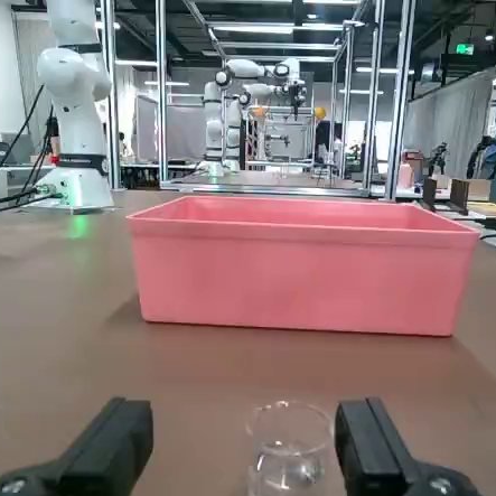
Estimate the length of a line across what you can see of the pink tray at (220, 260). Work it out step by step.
Physical span: about 29.9 cm
Edge pixels: (135, 255), (467, 272)
Span in the image = sqrt((467 - 135)^2 + (272 - 255)^2) = 332 px
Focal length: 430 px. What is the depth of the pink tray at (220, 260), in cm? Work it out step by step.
Depth = focal length * physical span / span in the image = 430 * 29.9 / 332 = 38.7 cm
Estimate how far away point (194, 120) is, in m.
6.00
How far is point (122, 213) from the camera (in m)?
1.16
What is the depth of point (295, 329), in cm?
41.4
